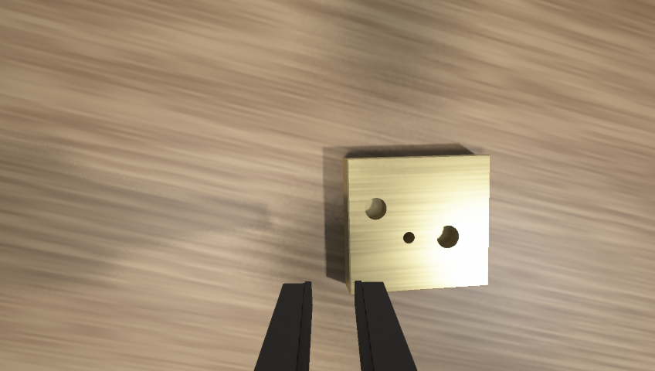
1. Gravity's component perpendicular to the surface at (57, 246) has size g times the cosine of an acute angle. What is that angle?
0 deg.
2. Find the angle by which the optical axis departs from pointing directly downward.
8 deg.
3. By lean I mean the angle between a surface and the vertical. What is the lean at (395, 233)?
90 deg.
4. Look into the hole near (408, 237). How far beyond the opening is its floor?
1 cm.
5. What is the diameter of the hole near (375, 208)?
1 cm.
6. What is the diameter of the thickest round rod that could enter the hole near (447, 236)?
1 cm.
